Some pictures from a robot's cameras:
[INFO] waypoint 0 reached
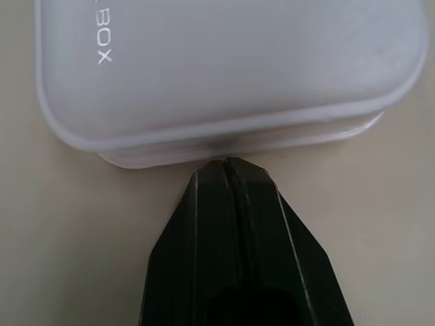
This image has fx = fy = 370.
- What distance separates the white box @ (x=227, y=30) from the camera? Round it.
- around 3 in
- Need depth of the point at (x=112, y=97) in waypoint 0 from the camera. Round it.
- around 3 in
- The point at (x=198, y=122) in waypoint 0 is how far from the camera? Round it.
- around 3 in
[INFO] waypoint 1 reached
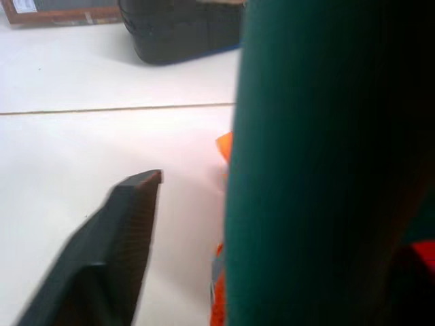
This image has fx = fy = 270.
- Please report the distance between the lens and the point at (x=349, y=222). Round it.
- around 2 in
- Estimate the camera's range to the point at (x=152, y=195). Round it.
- around 3 in
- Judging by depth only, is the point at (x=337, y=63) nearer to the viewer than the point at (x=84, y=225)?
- yes
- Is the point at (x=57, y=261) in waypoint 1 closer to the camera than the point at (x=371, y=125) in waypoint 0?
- yes
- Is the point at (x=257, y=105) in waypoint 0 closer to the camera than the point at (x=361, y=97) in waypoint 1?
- no
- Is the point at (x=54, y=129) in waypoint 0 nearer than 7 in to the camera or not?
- yes
